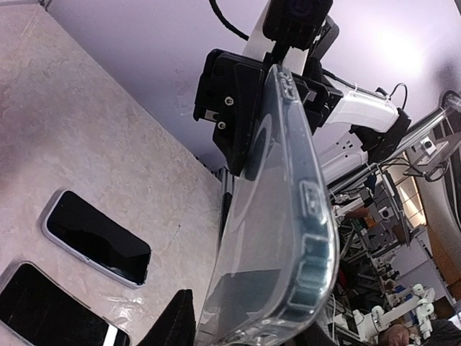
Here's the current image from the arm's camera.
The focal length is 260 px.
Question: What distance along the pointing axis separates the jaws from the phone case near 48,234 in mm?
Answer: 113

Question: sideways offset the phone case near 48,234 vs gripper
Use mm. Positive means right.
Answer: -203

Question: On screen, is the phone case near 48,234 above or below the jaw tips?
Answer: above

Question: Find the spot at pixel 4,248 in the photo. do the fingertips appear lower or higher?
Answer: lower

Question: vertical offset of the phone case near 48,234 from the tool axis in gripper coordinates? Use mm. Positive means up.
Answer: -73

